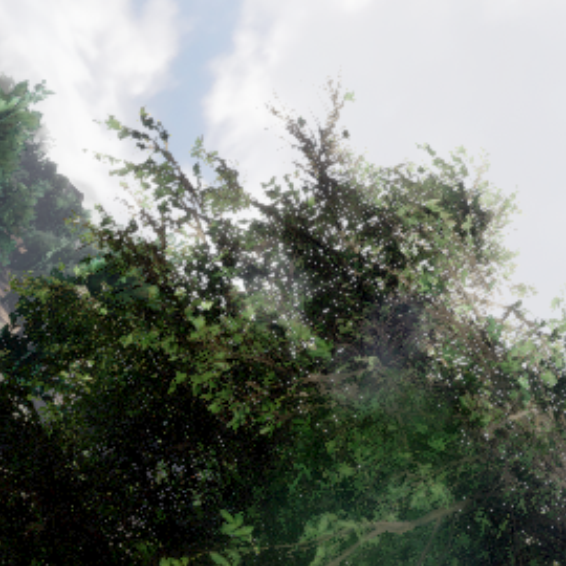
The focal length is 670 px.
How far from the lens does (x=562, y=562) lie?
7.82 ft

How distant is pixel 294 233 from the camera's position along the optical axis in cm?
439

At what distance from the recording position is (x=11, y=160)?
1297 inches

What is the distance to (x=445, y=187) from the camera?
19.0ft

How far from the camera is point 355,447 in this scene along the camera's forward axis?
2119mm

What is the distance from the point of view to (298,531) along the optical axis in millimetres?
3752
